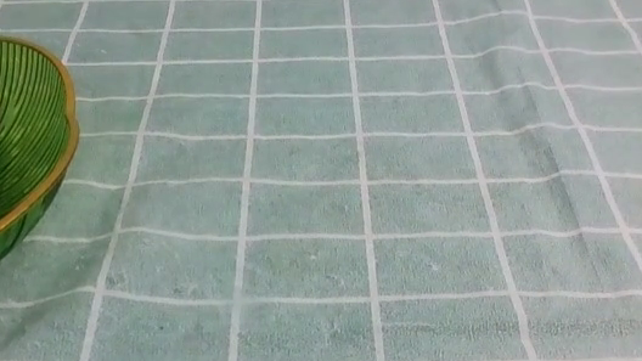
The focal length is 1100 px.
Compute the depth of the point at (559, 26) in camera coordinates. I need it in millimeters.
~580 millimeters

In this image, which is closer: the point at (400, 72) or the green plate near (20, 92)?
the green plate near (20, 92)

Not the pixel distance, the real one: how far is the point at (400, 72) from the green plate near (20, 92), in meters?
~0.181 meters

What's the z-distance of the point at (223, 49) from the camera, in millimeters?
~561 millimeters

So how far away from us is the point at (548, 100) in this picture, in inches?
~20.0 inches

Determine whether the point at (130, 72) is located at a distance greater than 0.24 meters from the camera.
yes

